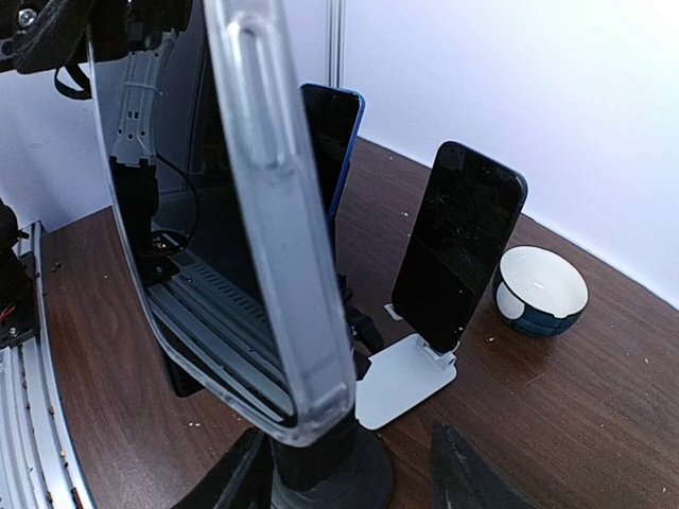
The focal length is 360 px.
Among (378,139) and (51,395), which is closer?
(51,395)

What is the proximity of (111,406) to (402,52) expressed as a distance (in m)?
0.765

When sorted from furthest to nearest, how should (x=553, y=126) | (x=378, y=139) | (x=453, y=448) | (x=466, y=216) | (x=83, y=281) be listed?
(x=378, y=139)
(x=553, y=126)
(x=83, y=281)
(x=466, y=216)
(x=453, y=448)

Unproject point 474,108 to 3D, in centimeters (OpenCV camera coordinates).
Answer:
(24.0, -26.4, 60.0)

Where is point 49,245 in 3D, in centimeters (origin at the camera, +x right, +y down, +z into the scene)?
(-49.4, -1.1, 46.2)

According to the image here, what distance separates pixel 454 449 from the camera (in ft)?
0.242

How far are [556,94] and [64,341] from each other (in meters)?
0.775

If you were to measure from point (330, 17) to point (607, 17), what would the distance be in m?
0.604

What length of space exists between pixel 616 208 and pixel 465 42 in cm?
39.0

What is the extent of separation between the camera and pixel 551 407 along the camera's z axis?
29.5 cm

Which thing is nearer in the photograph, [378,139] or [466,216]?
[466,216]

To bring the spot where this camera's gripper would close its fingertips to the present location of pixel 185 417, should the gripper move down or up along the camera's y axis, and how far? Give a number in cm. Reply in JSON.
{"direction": "down", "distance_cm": 9.5}

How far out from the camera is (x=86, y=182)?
1.753 ft

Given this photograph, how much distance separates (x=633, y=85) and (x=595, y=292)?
0.314 metres

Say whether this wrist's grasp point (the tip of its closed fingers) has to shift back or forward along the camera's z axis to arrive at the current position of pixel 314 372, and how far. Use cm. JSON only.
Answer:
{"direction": "back", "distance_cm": 4.7}

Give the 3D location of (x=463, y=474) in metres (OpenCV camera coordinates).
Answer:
(0.026, 0.049, 0.066)

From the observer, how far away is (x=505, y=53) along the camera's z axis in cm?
50.8

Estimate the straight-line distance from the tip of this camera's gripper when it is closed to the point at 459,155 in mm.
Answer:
188

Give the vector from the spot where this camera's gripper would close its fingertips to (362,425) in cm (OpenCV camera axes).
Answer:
(1.3, 9.4, 19.2)

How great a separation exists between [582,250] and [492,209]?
16.43 inches

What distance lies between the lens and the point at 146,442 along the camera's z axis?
0.837ft

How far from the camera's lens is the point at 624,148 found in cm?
42.0

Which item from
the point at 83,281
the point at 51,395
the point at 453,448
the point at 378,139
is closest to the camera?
the point at 453,448

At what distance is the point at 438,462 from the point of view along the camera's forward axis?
8.0cm

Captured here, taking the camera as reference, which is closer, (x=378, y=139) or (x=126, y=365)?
(x=126, y=365)

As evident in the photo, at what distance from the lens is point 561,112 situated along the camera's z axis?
0.479m

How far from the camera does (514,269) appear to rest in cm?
39.3
